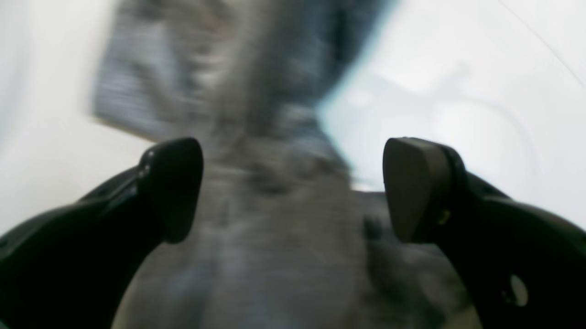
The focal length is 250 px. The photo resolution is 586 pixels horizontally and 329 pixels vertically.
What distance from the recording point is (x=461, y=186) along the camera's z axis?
0.213 feet

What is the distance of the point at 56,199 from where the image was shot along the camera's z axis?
0.765ft

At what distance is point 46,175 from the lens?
241 millimetres

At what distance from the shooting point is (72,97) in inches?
10.69

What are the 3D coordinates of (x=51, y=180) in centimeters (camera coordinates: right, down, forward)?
(-24.2, 1.3, 24.0)

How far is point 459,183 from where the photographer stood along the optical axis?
0.212 feet

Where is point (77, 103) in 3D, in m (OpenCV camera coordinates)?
(-0.242, -0.071, 0.270)

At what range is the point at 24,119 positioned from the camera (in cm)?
26.1

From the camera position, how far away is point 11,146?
0.249m

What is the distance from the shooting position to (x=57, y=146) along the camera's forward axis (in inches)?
9.93

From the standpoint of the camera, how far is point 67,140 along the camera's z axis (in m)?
0.255
